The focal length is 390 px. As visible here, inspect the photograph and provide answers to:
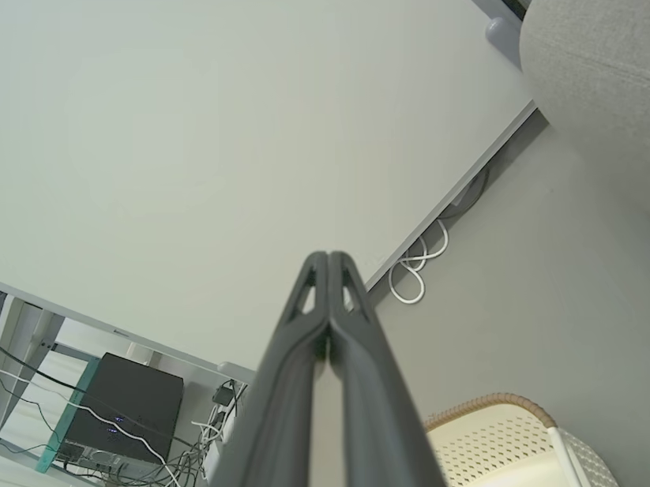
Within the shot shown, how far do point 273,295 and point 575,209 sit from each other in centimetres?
62.9

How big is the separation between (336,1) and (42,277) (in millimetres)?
807

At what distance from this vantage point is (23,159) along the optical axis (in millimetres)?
685

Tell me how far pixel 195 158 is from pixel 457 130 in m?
0.494

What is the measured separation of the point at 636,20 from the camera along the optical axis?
0.234 metres

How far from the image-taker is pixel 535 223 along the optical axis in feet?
2.205

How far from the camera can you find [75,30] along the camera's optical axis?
0.586 m

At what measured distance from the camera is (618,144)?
284 mm

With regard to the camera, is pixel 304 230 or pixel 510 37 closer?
pixel 510 37

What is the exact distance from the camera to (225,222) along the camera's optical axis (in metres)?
0.789

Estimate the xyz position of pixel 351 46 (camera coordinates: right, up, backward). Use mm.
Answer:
(44, 326, -634)

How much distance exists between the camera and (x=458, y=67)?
66.4 centimetres

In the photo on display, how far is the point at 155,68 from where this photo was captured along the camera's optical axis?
2.052 feet

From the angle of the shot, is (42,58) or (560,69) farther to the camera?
(42,58)

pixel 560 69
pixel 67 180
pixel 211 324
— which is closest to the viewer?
pixel 560 69

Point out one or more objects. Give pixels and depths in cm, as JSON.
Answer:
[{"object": "basket", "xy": [525, 444], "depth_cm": 46.1}]

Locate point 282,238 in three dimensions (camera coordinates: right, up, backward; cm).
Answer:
(-9.2, 1.0, -82.3)

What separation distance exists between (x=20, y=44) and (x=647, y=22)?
2.575 feet
